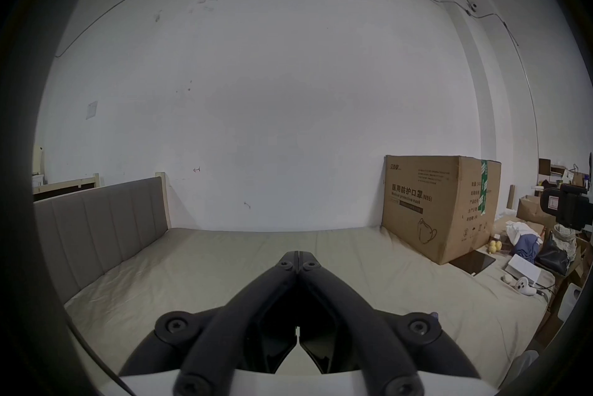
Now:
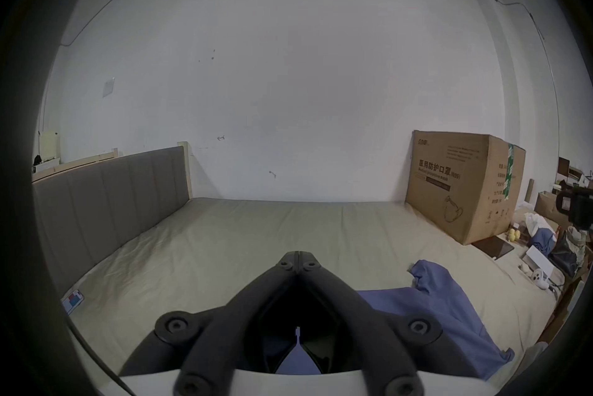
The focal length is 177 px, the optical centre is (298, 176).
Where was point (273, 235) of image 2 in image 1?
[247, 266]
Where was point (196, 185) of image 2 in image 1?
[174, 216]
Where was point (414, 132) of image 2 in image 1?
[386, 157]
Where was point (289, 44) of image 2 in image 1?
[262, 76]
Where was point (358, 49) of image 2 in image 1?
[329, 79]
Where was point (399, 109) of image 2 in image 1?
[370, 136]
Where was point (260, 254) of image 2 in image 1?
[234, 285]
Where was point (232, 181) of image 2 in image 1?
[208, 212]
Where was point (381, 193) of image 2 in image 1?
[356, 219]
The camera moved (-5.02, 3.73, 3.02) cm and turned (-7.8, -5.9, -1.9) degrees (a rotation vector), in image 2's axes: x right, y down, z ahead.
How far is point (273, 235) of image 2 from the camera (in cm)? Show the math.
Same point in image 1: (247, 266)
Lens distortion: too large to triangulate
Depth ≈ 70.0 cm
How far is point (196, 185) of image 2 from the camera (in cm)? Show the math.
Same point in image 1: (174, 216)
Lens distortion: too large to triangulate
Depth ≈ 109.2 cm
